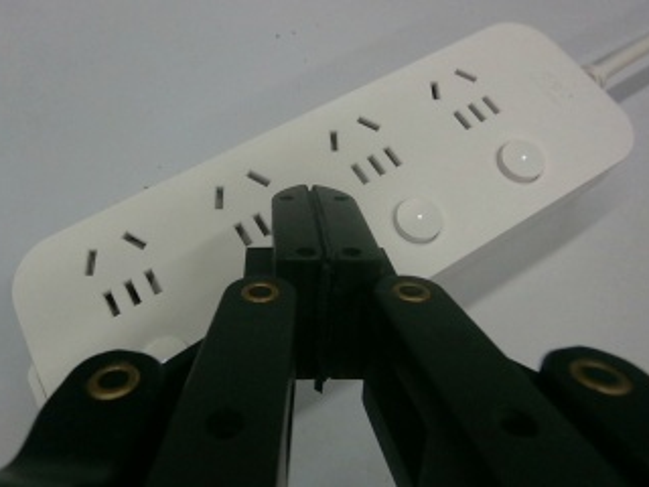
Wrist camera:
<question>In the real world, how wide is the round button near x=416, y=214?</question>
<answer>1.4 cm.</answer>
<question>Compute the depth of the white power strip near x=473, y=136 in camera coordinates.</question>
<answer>14.6 cm.</answer>
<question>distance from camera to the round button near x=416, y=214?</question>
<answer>13.4 cm.</answer>
